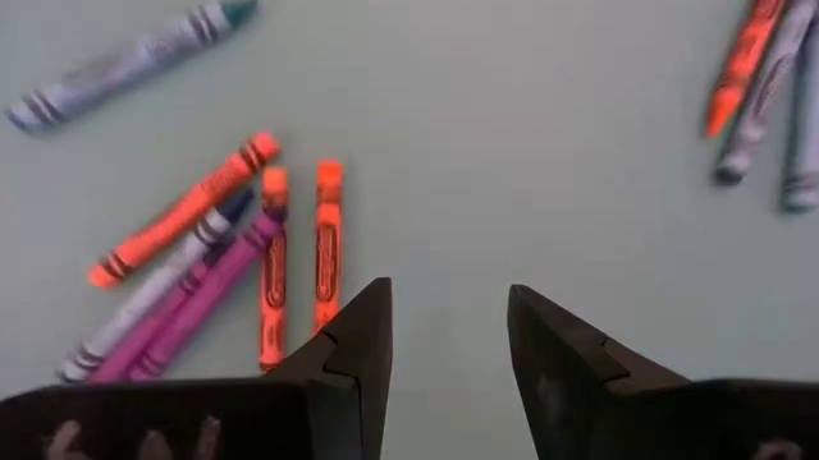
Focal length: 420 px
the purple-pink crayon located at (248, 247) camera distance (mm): 145
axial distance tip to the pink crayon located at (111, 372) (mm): 22
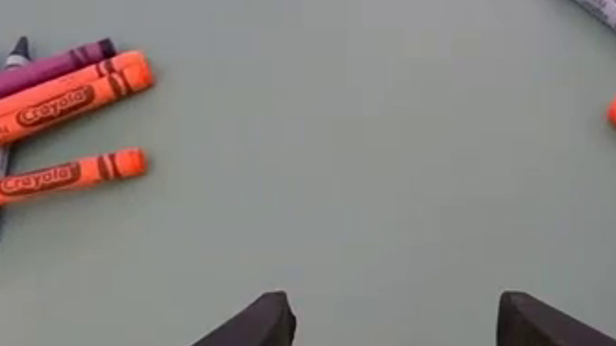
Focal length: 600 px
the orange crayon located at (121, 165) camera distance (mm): 200
